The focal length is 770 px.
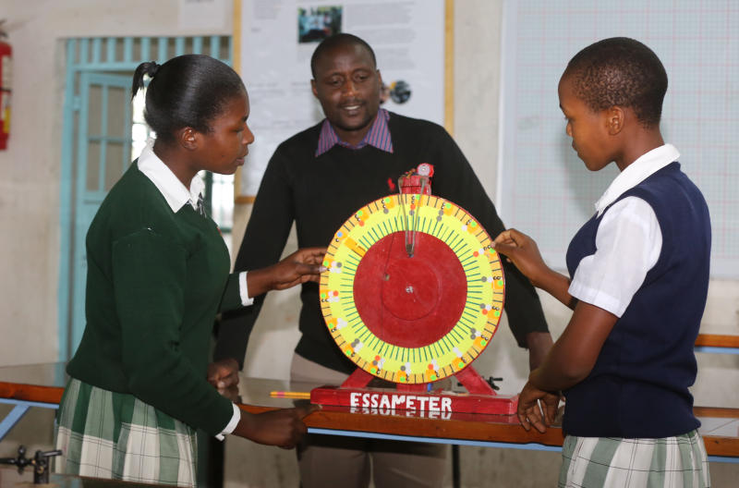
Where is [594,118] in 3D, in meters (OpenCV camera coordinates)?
(0.43, -0.24, 1.48)

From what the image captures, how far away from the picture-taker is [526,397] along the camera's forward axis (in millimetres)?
1662

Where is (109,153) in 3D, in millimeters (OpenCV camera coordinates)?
(-1787, -619, 5270)

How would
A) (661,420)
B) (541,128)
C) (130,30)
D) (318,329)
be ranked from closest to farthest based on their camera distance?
(661,420), (318,329), (541,128), (130,30)

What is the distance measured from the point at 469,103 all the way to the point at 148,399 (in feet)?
7.78

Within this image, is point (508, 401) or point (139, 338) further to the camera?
point (508, 401)

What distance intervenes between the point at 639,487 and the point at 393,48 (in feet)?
8.20

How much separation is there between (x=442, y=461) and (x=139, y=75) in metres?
1.34

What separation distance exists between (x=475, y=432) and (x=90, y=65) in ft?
12.1

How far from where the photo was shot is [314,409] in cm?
180

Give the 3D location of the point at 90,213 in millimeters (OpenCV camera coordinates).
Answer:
(-1784, -192, 4895)

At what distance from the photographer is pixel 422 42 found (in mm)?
3461

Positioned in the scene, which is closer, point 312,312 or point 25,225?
point 312,312

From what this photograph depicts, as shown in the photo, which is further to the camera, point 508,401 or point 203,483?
point 203,483

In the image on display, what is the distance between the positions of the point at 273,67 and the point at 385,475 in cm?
213

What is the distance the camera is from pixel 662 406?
4.60ft

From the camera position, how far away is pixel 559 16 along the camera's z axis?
330cm

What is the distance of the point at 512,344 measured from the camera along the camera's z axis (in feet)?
11.2

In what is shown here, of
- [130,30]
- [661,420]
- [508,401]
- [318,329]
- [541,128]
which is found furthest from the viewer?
[130,30]

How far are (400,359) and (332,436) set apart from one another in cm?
56

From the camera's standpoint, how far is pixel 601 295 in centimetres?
134

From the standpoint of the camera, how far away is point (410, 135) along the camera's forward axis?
7.34ft

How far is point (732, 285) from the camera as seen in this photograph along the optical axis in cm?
322
